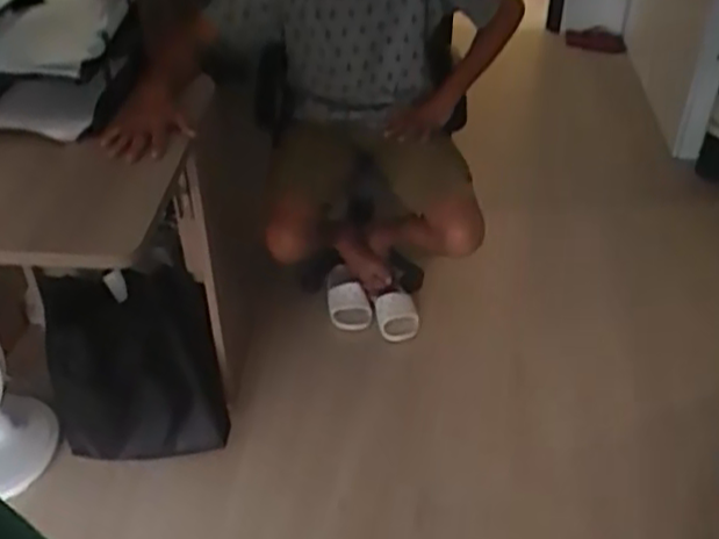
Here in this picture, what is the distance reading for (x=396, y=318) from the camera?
207.0cm

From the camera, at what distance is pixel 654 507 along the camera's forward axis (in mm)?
1662

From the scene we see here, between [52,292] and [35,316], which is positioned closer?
[52,292]

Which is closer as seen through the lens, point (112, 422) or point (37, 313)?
point (112, 422)

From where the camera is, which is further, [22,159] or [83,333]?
[83,333]

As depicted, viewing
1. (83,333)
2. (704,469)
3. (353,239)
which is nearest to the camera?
(704,469)

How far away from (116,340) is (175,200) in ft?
1.118

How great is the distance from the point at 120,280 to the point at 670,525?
1268 millimetres

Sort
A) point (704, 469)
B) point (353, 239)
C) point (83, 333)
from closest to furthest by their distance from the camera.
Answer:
point (704, 469) < point (83, 333) < point (353, 239)

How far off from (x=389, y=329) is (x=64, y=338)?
2.575ft

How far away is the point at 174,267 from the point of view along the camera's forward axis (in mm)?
1829

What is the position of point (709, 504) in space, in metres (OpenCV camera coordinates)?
(0.674, 0.454, 1.508)

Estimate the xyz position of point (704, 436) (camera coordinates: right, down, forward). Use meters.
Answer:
(0.675, 0.326, 1.532)

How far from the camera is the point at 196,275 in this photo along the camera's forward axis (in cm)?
185.7

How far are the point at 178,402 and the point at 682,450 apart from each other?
110.9 centimetres

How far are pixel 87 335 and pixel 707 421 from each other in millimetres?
1303

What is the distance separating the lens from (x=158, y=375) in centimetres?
184.7

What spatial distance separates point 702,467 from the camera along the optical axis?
1545 millimetres

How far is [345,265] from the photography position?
2459mm

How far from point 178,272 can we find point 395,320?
568mm

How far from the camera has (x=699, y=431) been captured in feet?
5.035

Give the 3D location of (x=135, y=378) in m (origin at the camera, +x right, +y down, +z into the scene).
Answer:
(-0.503, 0.244, 1.830)

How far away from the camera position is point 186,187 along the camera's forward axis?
1798 millimetres
